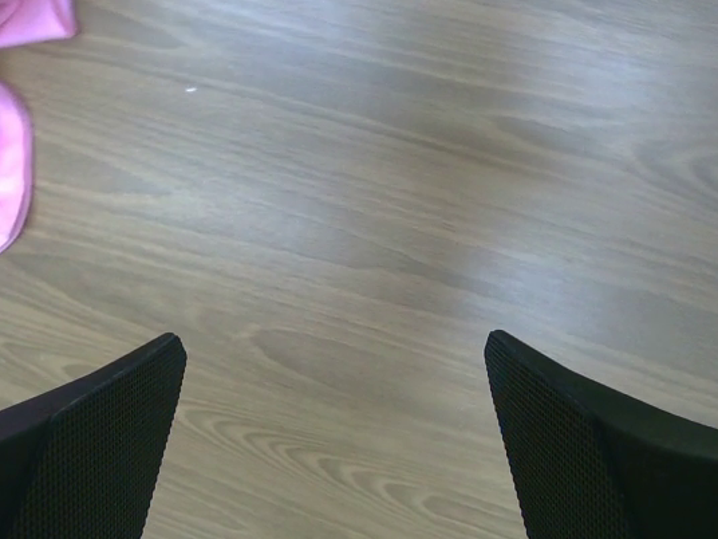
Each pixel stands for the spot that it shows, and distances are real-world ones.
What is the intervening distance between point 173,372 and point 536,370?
9.2 cm

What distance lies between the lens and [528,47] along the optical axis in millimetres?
211

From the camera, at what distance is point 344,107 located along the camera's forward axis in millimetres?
234

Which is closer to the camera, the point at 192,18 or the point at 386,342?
the point at 192,18

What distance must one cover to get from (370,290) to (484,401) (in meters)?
0.082

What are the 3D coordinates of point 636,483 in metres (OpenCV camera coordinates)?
(0.038, 0.029, 0.072)

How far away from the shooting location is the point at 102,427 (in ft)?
0.333

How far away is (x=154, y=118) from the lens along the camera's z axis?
0.837 ft

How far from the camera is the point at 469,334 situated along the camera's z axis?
0.259 m

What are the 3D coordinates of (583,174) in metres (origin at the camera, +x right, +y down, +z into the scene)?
(0.094, -0.040, 0.223)

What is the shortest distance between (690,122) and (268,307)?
206mm

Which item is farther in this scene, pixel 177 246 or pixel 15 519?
pixel 177 246

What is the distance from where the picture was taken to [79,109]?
0.262 m

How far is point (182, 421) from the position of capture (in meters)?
0.319

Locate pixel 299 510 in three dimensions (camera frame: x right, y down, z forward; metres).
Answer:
(-0.037, 0.148, 0.323)

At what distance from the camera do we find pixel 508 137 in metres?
0.224

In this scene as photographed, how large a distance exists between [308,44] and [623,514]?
0.690 feet

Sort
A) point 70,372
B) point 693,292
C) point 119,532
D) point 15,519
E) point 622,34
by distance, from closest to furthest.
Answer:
1. point 15,519
2. point 119,532
3. point 622,34
4. point 693,292
5. point 70,372

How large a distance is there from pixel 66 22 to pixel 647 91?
0.256 metres

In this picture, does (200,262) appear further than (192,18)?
Yes

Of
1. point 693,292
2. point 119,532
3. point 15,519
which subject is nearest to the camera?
point 15,519

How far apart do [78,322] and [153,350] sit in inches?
8.45

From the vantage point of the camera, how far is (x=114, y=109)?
0.257 m
